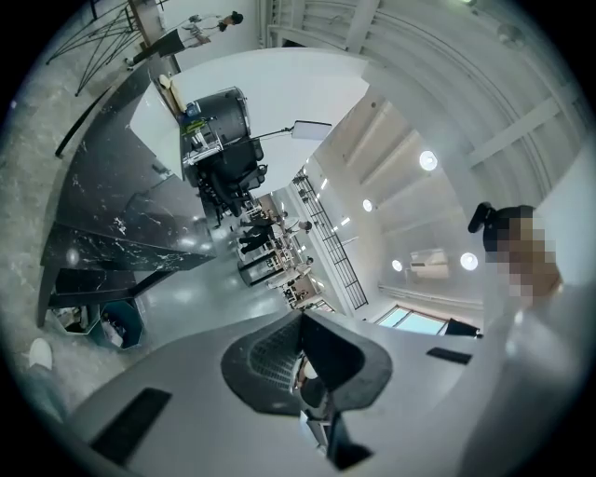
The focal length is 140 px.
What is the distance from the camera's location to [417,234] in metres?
4.875

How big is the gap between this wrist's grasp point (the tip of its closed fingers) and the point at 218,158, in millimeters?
1753

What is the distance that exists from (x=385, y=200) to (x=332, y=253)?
143.06 inches

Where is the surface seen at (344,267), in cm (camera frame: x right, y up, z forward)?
(210.1, -136.3, 668.5)

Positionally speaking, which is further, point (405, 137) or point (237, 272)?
point (405, 137)

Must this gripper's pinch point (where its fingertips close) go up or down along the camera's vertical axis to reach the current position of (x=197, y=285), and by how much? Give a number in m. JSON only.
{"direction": "down", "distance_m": 0.378}

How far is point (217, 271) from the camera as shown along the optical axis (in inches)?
64.04

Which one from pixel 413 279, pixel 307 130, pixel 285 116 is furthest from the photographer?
pixel 413 279

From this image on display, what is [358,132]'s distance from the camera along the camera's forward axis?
525.4 cm

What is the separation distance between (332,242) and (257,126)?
589.2 centimetres

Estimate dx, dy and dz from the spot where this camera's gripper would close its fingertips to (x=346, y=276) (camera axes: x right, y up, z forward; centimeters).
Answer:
(222.9, -172.3, 650.9)

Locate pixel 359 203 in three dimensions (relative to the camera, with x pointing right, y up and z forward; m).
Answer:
(3.147, 1.984, 7.106)

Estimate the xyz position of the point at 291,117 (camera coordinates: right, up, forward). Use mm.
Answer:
(-170, 2183, 2025)

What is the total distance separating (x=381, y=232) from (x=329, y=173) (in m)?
4.324

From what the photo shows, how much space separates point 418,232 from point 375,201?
2.689 metres

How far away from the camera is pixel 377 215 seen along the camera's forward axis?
6.905 meters

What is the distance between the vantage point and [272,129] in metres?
2.082

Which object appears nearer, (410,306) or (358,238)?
(410,306)

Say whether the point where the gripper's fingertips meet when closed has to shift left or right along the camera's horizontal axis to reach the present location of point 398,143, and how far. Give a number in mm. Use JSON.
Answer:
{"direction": "right", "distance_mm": 3698}

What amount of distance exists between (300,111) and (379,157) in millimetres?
5013

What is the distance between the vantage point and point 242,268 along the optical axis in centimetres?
239.9

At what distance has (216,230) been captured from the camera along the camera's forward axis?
210.5cm

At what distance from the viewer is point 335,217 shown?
7.276 metres

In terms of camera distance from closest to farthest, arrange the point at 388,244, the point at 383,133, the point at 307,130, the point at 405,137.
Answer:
the point at 307,130 < the point at 405,137 < the point at 383,133 < the point at 388,244

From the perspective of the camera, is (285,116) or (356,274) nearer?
(285,116)

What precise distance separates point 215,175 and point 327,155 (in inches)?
308.07

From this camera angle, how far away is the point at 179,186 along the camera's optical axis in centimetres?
38.4
